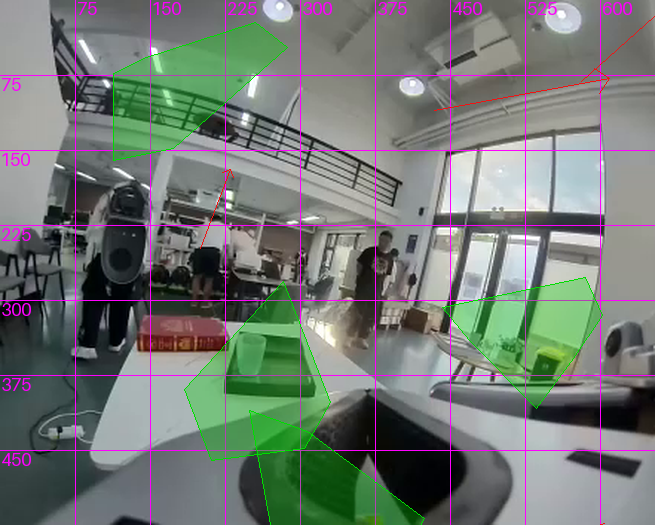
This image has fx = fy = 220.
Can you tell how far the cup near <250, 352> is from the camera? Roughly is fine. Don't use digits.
Fifty-four centimetres.

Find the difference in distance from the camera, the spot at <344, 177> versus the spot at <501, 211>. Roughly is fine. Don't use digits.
One hundred forty centimetres.

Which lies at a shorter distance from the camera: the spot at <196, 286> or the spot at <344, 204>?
The spot at <196, 286>.

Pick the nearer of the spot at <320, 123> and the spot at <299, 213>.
The spot at <320, 123>.

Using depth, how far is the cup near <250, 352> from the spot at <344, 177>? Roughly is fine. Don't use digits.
Four hundred eighty-seven centimetres.

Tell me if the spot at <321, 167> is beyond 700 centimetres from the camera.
No.

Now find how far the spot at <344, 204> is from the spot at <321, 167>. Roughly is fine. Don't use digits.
Ninety-one centimetres.

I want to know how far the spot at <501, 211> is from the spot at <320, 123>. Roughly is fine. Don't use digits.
Four hundred twenty-two centimetres.

